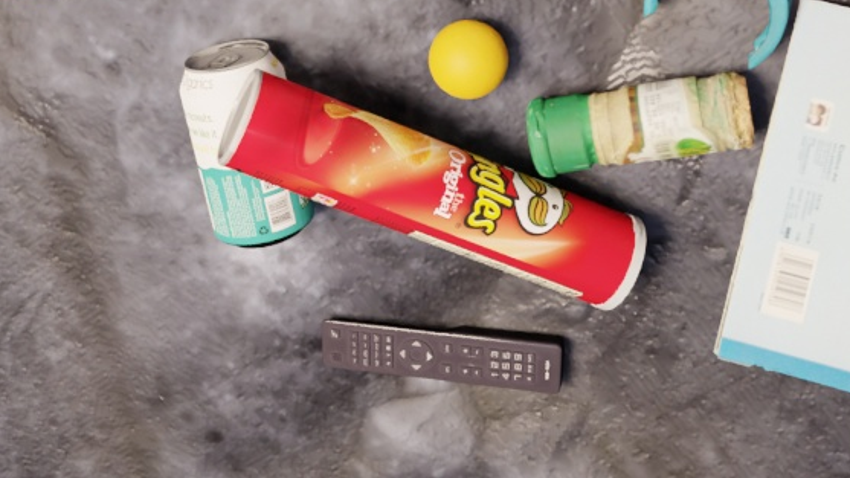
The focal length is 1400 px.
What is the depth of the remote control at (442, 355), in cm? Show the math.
Opposite edges: (321, 340), (562, 366)
Physical size across the line of sight ≈ 13.6 cm
Apparent size = √((562 - 321)² + (366 - 340)²) = 242 px
Distance = focal length · physical size / apparent size = 1400 · 13.6 / 242 = 78.7 cm
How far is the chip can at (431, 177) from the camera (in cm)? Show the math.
Opposite edges: (232, 113), (639, 275)
Physical size across the line of sight ≈ 22.0 cm
Apparent size = √((639 - 232)² + (275 - 113)²) = 438 px
Distance = focal length · physical size / apparent size = 1400 · 22.0 / 438 = 70.3 cm
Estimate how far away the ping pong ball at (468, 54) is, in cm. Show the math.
Opposite edges: (427, 59), (509, 59)
Physical size across the line of sight ≈ 4.1 cm
Apparent size = 509 - 427 = 82 px
Distance = focal length · physical size / apparent size = 1400 · 4.1 / 82 = 70.0 cm
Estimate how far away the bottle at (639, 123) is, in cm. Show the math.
Opposite edges: (527, 139), (750, 107)
Physical size across the line of sight ≈ 11.4 cm
Apparent size = √((750 - 527)² + (139 - 107)²) = 225 px
Distance = focal length · physical size / apparent size = 1400 · 11.4 / 225 = 70.9 cm
